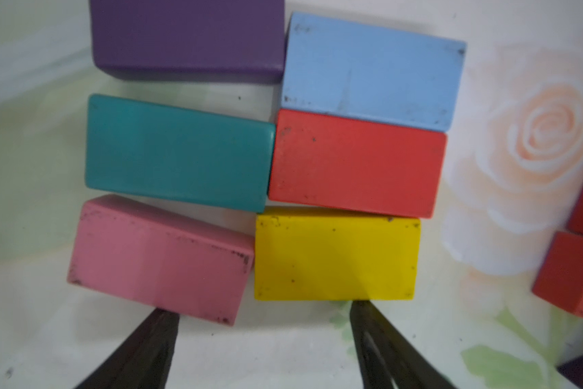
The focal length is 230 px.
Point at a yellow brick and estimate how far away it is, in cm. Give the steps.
Pixel: (325, 254)
Opposite edges: (255, 253), (417, 254)
Apparent size = sqrt((417 - 255)^2 + (254 - 253)^2) = 162 px
True size: about 6.0 cm
Depth = focal length * true size / apparent size = 230 * 6.0 / 162 = 8.5 cm
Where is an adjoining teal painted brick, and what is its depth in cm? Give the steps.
Pixel: (159, 150)
Opposite edges: (86, 140), (270, 167)
Apparent size = sqrt((270 - 86)^2 + (167 - 140)^2) = 186 px
True size: about 5.9 cm
Depth = focal length * true size / apparent size = 230 * 5.9 / 186 = 7.3 cm
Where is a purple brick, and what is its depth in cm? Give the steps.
Pixel: (173, 30)
Opposite edges: (92, 32), (284, 32)
Apparent size = 284 - 92 = 192 px
True size: about 5.9 cm
Depth = focal length * true size / apparent size = 230 * 5.9 / 192 = 7.1 cm
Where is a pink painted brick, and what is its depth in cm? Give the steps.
Pixel: (164, 260)
Opposite edges: (77, 234), (246, 283)
Apparent size = sqrt((246 - 77)^2 + (283 - 234)^2) = 176 px
True size: about 5.8 cm
Depth = focal length * true size / apparent size = 230 * 5.8 / 176 = 7.6 cm
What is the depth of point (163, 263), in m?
0.079
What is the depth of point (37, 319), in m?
0.094
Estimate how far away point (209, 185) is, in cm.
7.7
